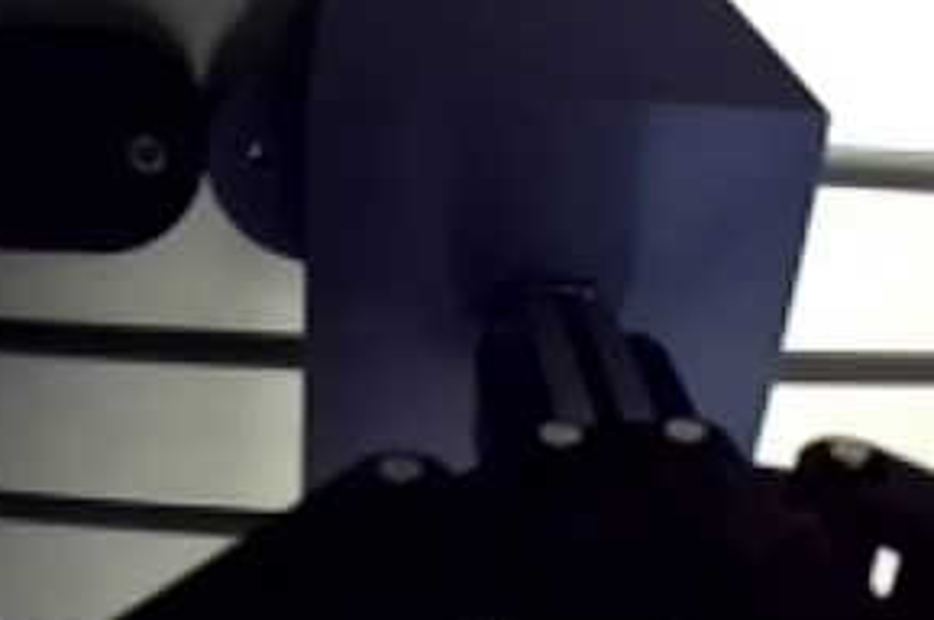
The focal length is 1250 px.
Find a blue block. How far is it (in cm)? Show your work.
Position in the image: (567, 130)
Edges: (308, 226), (806, 226)
Apparent size = 806 − 308 = 498 px
True size ≈ 7.3 cm
Depth = focal length × true size ÷ apparent size = 1250 × 7.3 ÷ 498 = 18.3 cm
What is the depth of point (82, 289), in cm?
26.3
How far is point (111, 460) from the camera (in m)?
0.284
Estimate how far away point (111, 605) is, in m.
0.306
